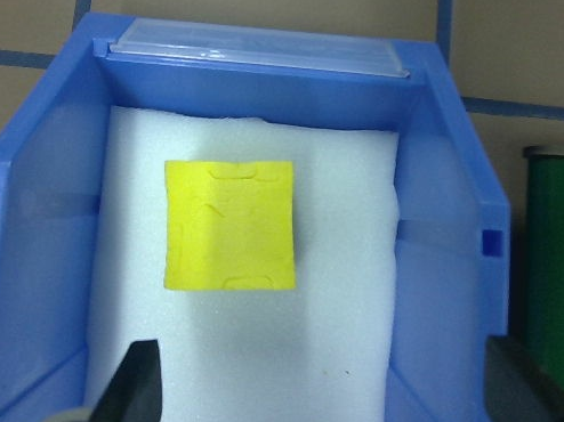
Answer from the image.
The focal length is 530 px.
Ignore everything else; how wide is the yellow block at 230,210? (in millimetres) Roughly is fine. about 57 mm
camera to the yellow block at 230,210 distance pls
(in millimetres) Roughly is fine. about 244 mm
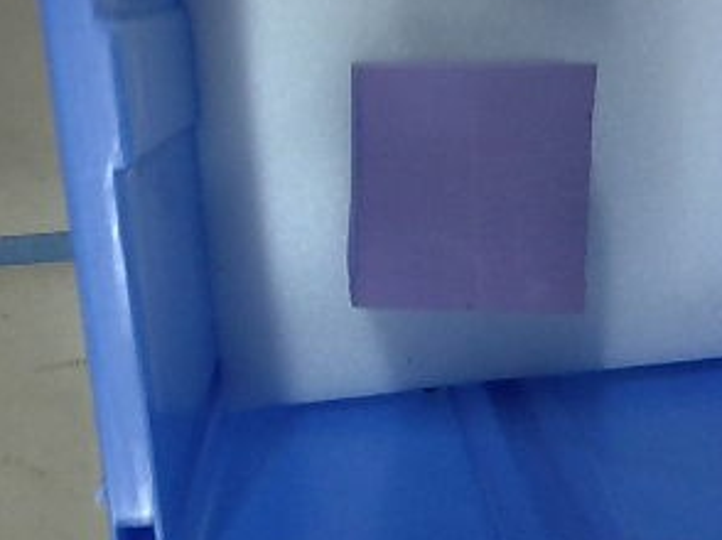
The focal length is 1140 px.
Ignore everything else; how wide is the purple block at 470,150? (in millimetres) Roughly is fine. about 57 mm
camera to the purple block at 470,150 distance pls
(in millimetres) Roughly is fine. about 278 mm
